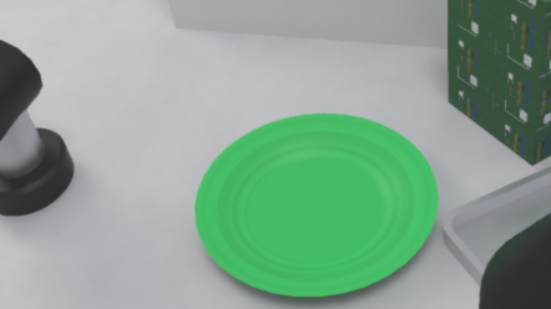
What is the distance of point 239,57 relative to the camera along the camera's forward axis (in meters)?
0.830

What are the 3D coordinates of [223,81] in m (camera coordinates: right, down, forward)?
(-0.055, -0.078, 0.805)

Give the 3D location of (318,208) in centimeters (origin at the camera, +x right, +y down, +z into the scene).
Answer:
(3.6, 4.6, 65.8)

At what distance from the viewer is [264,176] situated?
0.693 metres

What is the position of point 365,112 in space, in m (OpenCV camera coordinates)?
(0.085, -0.041, 0.739)

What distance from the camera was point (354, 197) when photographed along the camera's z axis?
2.170ft

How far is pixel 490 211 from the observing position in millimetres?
634

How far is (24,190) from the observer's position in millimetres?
683

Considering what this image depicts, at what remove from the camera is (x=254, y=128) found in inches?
29.36

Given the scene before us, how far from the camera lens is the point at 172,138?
753 mm

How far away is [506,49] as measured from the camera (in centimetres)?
61.4

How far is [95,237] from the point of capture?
2.214 feet
